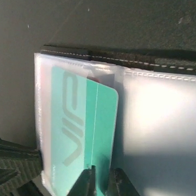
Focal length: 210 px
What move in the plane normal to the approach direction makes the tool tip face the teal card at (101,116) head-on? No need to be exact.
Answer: Left by 1 mm, up by 26 mm.
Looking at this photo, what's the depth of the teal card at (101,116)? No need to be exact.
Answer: Around 95 mm.
